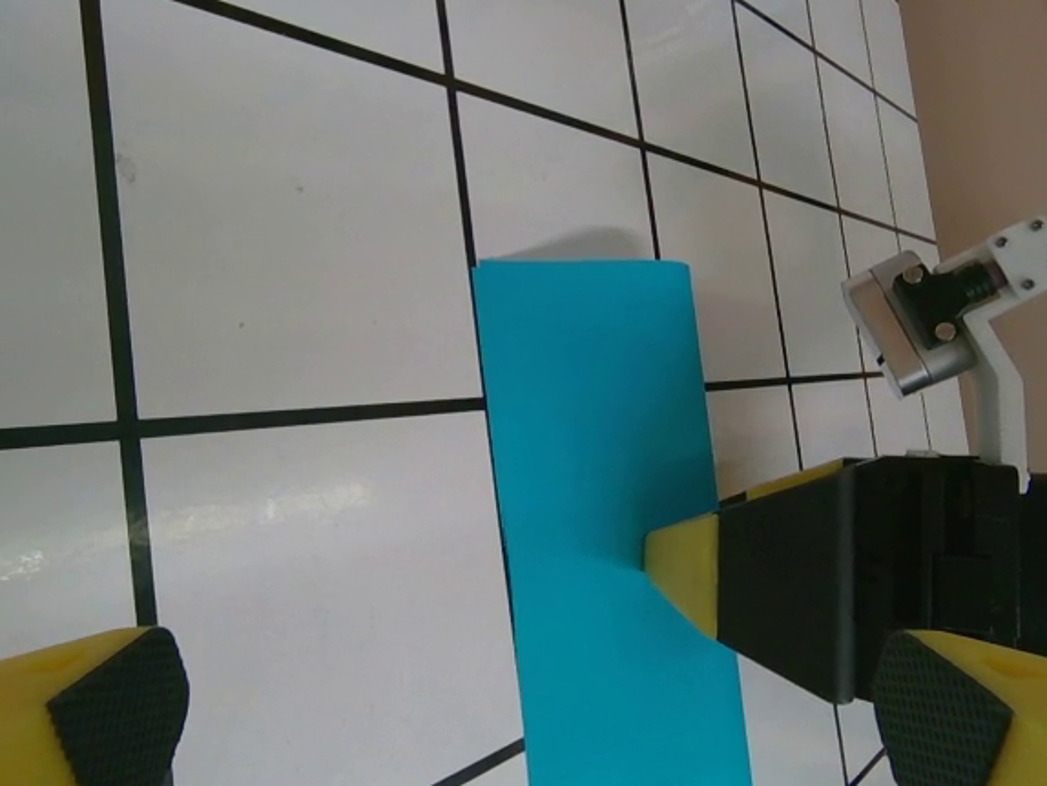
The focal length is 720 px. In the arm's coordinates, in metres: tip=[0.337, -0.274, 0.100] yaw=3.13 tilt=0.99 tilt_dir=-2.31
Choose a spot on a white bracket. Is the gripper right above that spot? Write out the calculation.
White bracket: at (1000, 385)
Where the gripper would land: (231, 618)
Error right in the image ≈ 0.166 m
Error up in the image ≈ 0.061 m
Image right, in the arm's axes = (cos(yaw), sin(yaw)) = (cos(3.13), sin(3.13)) = (-1.000, 0.012)
Image up, in the arm's axes = (-sin(yaw), cos(yaw)) = (-0.012, -1.000)
Move = error right × image right + error up × image up = 0.166 × (-1.000, 0.012) + 0.061 × (-0.012, -1.000) = (-0.167, -0.059) m
Target = tip + move = (0.337, -0.274) + (-0.167, -0.059) = (0.170, -0.333) m
Length of the move = √((-0.167)² + (-0.059)²) = 0.177 m
Lined up (within 0.02 m)? 0.177 ≥ 0.02, so no
